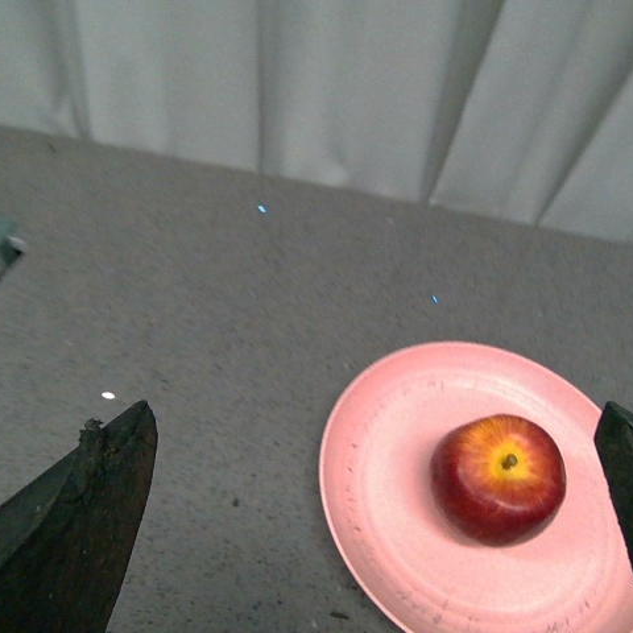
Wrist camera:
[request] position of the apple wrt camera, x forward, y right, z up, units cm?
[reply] (30.5, 10.4, -8.3)
